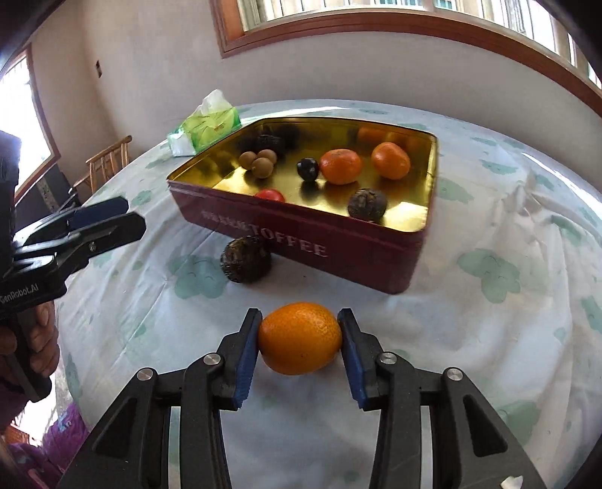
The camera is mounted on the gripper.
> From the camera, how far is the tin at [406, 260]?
approx. 11.6 cm
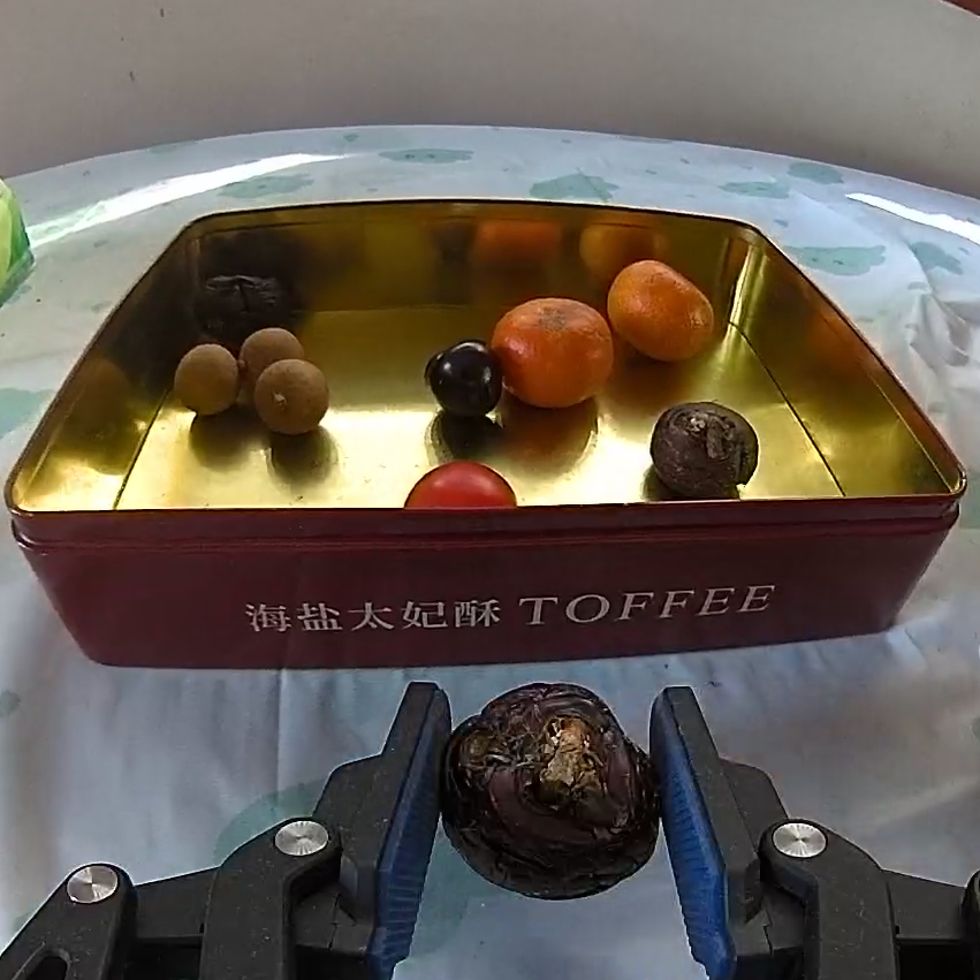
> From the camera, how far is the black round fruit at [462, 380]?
approx. 22.3 cm
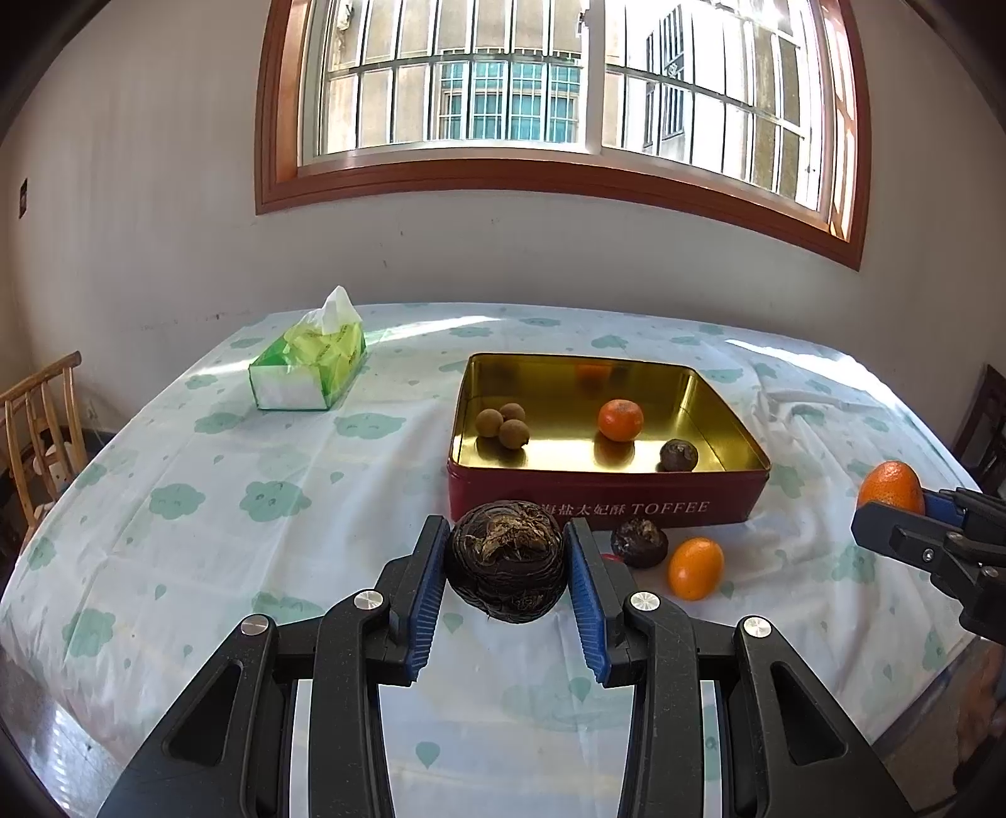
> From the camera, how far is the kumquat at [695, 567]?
approx. 19.5 cm
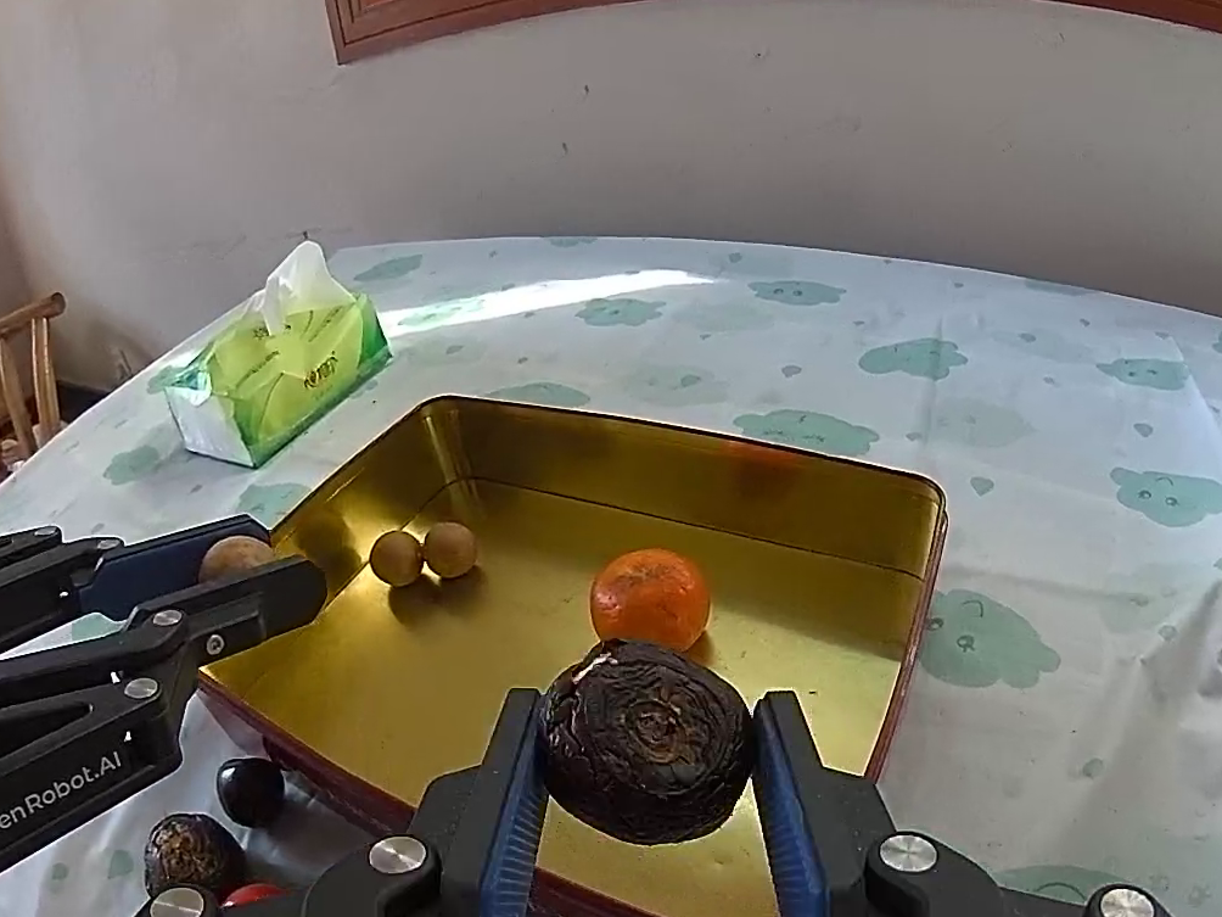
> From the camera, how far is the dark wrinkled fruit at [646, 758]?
approx. 10.5 cm
